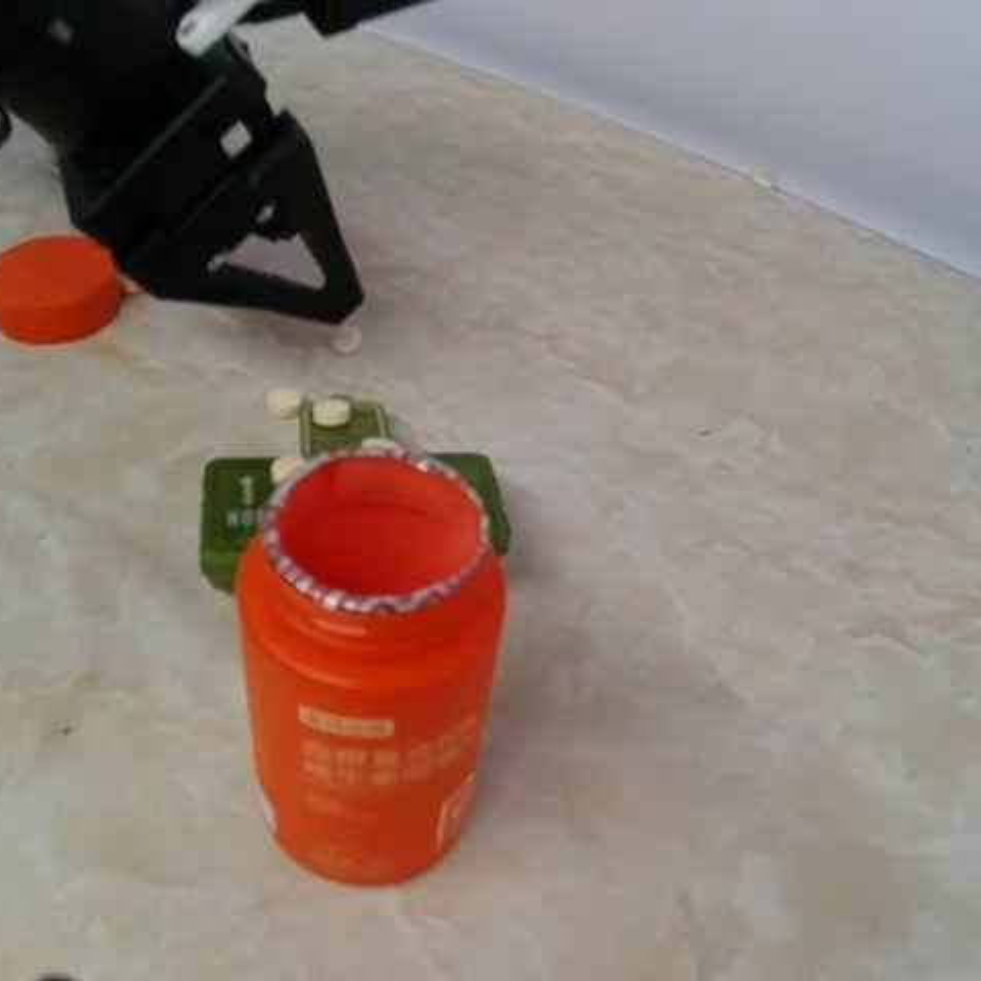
The orange bottle at pixel (383,818) is approximately five centimetres in width.
Looking through the camera, the orange bottle at pixel (383,818) is about twenty-two centimetres away.
The depth of the white pill at pixel (334,413) is thirty-four centimetres.
